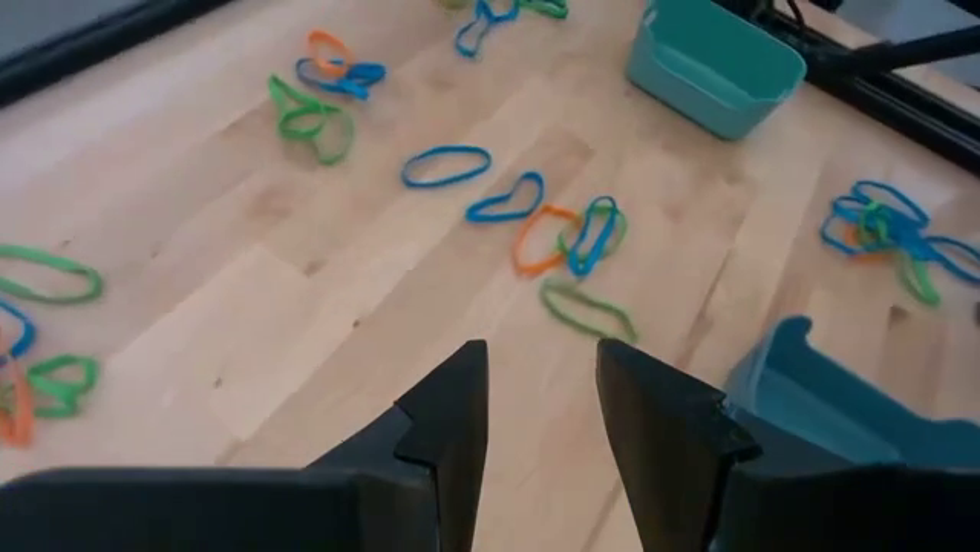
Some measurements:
Quick one: in the hand's frame, is the blue basket at pixel (790,385) up or down from the tool line, and how far? (Unit: cm)
Answer: I'd say 13.5 centimetres down.
is the blue basket at pixel (790,385) left of the jaws
Reply YES or NO.
Answer: NO
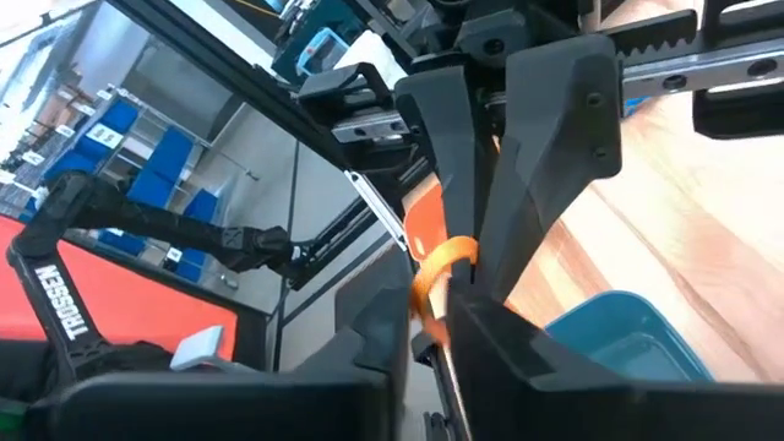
Quick one: in the hand's frame, is the teal basket at pixel (614,330) up or down from the tool line, and how far? (Unit: cm)
Answer: I'd say 13.1 centimetres down.
is the teal basket at pixel (614,330) left of the jaws
Reply YES or NO.
Answer: NO
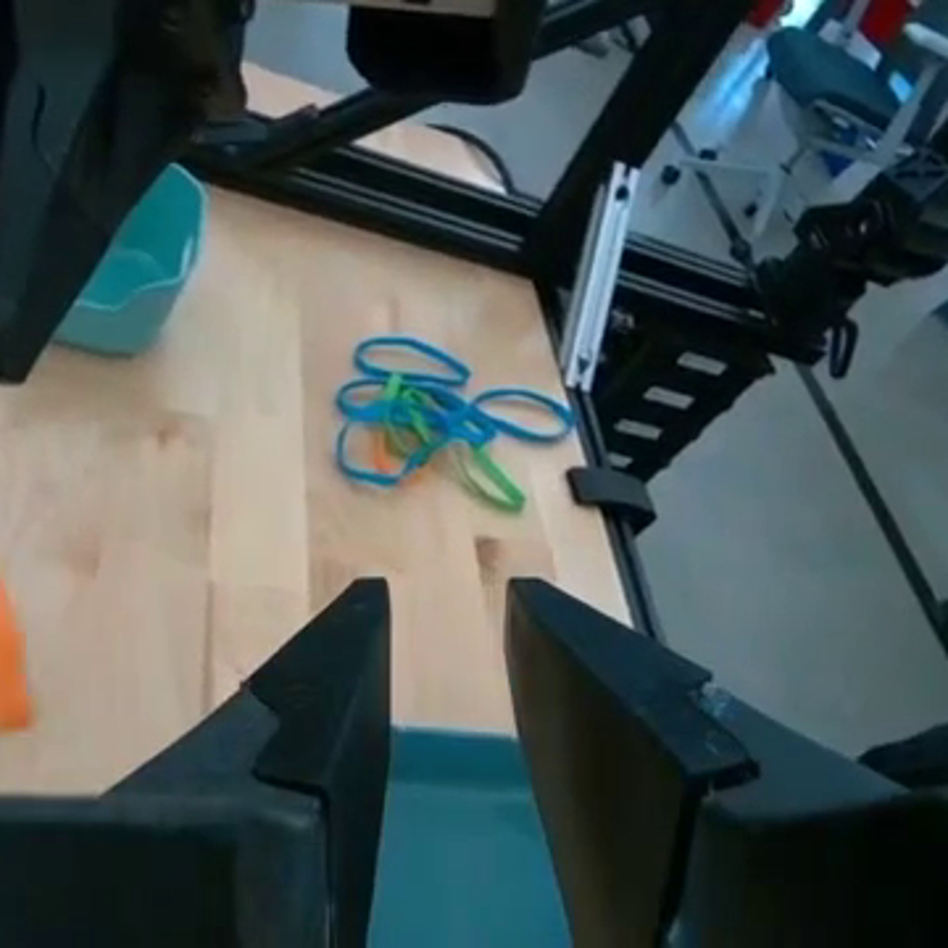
is the teal basket at pixel (119,312) left of the jaws
Reply YES or NO.
Answer: YES
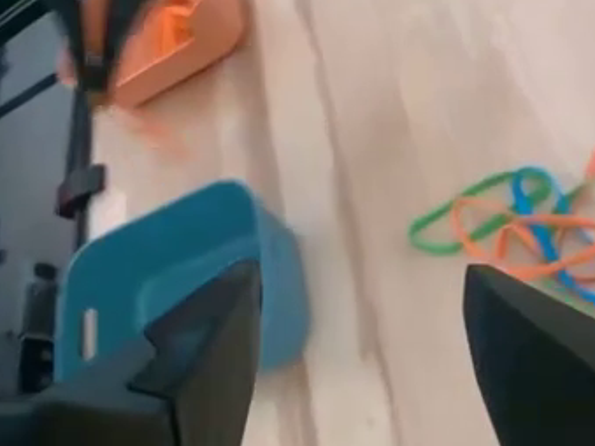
is the blue basket at pixel (139,269) left of the jaws
Reply YES or NO.
Answer: YES
